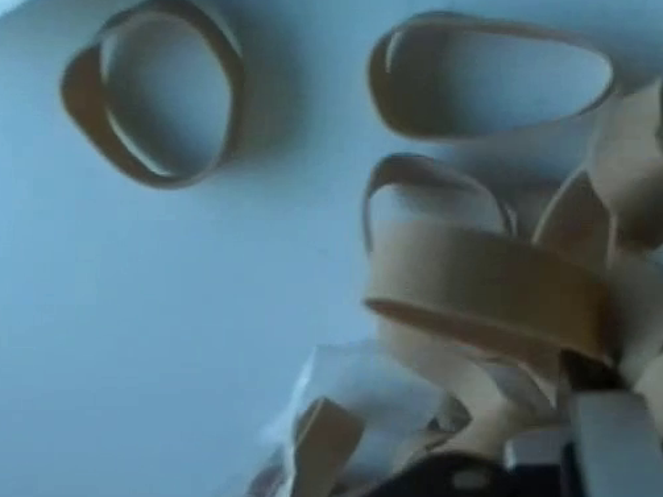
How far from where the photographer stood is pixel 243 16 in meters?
0.224

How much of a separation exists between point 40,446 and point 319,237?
0.114 meters

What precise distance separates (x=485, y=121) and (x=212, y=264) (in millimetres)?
80

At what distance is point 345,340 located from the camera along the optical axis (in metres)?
0.243

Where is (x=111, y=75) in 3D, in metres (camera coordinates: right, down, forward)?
(-0.052, -0.041, 0.240)

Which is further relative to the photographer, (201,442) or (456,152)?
(201,442)

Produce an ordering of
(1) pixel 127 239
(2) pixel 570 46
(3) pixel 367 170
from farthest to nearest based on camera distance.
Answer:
(1) pixel 127 239, (3) pixel 367 170, (2) pixel 570 46

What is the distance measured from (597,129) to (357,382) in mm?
91

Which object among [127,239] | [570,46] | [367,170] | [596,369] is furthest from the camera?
[127,239]

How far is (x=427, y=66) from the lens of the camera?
0.696 feet

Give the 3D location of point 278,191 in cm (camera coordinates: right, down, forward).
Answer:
(-1.2, -1.4, 23.6)

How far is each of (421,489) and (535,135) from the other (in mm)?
116

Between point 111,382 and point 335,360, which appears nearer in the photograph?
point 335,360

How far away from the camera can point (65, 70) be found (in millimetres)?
237

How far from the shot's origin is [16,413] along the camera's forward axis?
11.32 inches

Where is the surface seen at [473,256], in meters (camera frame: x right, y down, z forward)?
(0.022, 0.001, 0.149)

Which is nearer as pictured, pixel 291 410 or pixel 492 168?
pixel 492 168

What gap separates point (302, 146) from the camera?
23.0cm

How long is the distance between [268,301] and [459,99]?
0.238 ft

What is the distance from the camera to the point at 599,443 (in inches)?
4.86

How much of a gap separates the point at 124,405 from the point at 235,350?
0.134 ft

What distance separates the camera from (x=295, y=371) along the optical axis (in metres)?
0.251

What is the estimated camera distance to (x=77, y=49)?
24.1 cm
